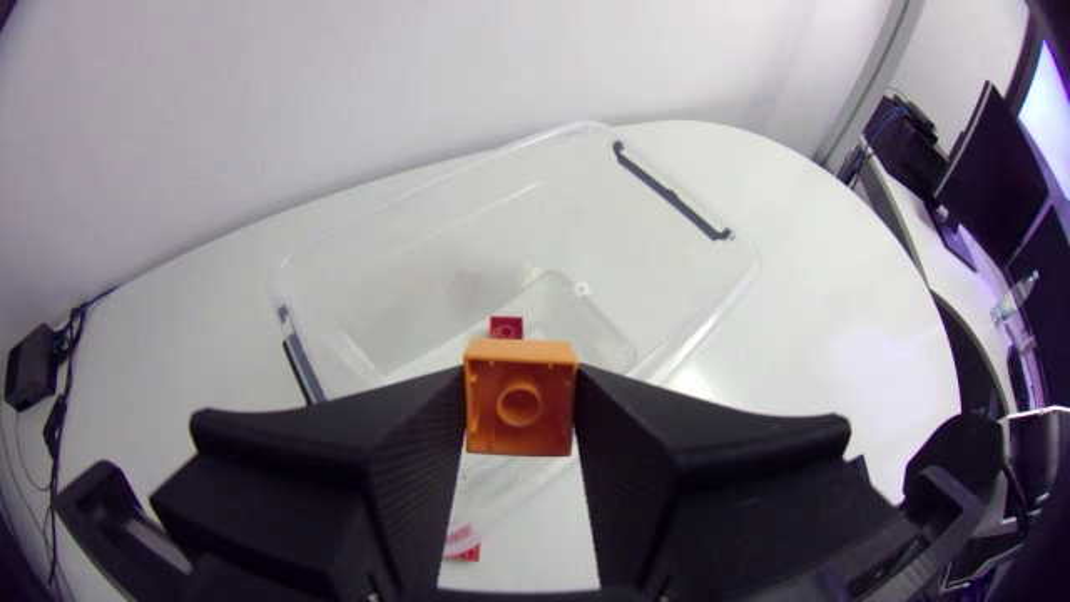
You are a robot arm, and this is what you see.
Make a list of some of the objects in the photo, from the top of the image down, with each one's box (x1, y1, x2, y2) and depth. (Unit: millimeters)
clear plastic box: [271, 122, 759, 555], 388 mm
red toy brick: [490, 316, 523, 339], 357 mm

